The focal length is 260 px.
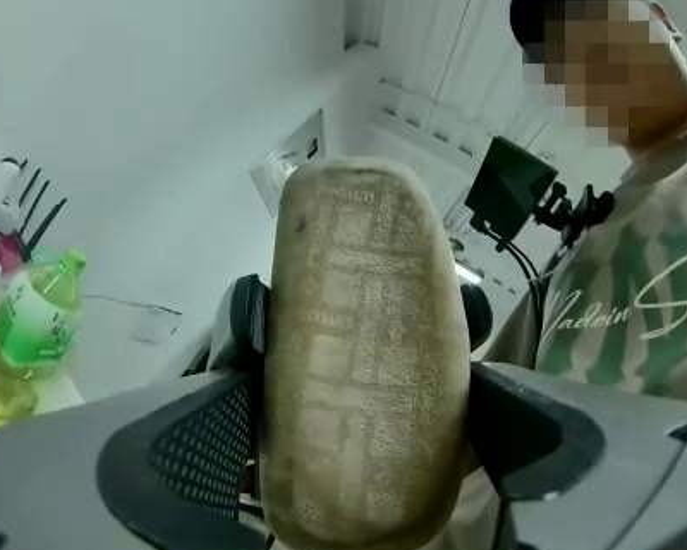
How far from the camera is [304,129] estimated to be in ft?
4.49

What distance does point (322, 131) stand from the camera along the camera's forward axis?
4.960 feet

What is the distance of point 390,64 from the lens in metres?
1.54

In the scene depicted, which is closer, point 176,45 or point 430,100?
point 176,45

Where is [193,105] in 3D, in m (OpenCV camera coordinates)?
(-0.642, -0.685, 0.873)

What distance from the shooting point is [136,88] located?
25.44 inches

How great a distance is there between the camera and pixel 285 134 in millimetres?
1261

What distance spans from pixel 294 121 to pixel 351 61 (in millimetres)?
694

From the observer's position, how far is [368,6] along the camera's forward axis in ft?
3.92

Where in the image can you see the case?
[361, 356]

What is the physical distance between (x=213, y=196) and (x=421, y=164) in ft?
6.25

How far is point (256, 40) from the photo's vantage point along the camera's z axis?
2.939 ft

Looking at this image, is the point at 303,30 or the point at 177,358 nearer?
the point at 303,30

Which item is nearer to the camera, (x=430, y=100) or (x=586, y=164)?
(x=586, y=164)

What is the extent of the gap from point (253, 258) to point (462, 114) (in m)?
1.84

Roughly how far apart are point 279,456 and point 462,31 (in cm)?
192.7

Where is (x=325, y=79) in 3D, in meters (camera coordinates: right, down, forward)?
(-0.128, -1.198, 1.347)

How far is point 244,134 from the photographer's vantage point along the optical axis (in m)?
1.17
